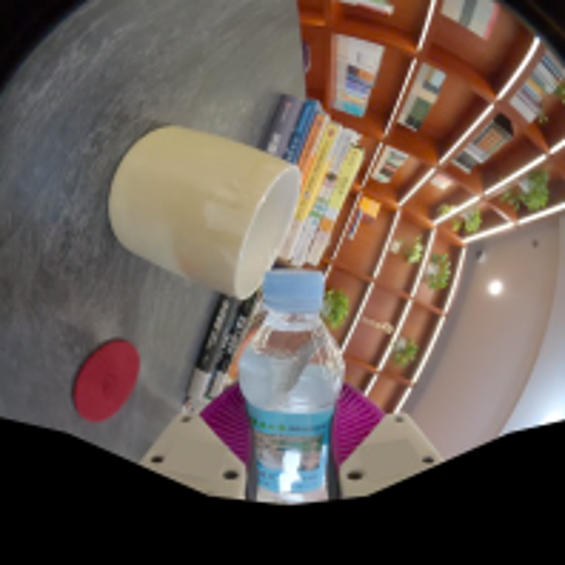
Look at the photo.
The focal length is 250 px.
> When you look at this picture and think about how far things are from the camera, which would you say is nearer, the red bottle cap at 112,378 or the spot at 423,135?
The red bottle cap at 112,378
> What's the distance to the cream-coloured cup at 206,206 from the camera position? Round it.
About 0.09 m
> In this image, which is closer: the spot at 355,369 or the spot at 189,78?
The spot at 189,78
